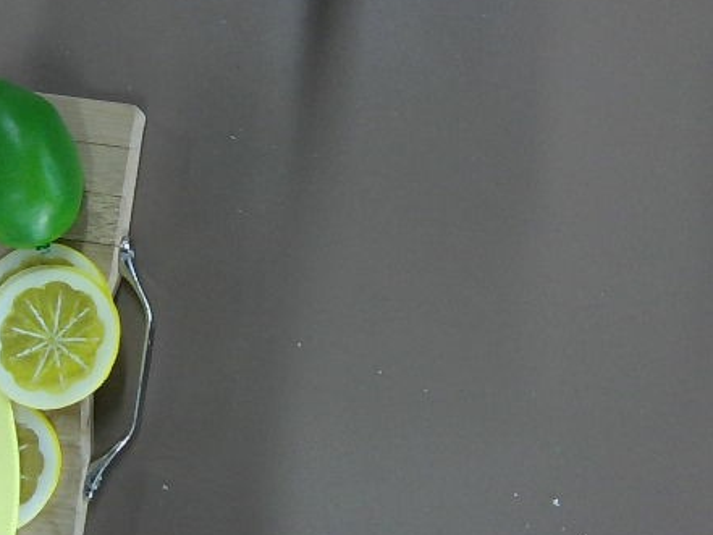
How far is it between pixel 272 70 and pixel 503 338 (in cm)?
16.5

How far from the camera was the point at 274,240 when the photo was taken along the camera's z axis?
346 mm

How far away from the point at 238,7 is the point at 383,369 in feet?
0.604

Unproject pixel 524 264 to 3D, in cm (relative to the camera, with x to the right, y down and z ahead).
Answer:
(7.7, -0.2, 35.3)

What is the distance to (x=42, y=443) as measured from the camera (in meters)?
0.320

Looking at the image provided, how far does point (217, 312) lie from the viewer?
34.4 centimetres

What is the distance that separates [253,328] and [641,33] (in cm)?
23.0

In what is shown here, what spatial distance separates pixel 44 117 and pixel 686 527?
333 mm

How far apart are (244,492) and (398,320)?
10.4 centimetres

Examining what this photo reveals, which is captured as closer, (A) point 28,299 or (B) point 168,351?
(A) point 28,299

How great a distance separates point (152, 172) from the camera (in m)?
0.344

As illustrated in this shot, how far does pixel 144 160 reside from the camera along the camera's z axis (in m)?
0.344

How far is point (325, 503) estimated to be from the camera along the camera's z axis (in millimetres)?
346

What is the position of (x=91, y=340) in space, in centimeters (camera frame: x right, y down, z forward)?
(-11.1, 3.1, 30.9)

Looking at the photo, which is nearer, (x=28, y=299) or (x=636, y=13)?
(x=28, y=299)

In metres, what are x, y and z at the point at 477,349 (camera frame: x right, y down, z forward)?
(0.055, 0.038, 0.351)

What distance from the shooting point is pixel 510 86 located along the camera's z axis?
35.4 centimetres

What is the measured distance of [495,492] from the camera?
0.351m

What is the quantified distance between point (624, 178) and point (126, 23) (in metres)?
0.246

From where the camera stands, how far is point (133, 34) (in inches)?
13.55
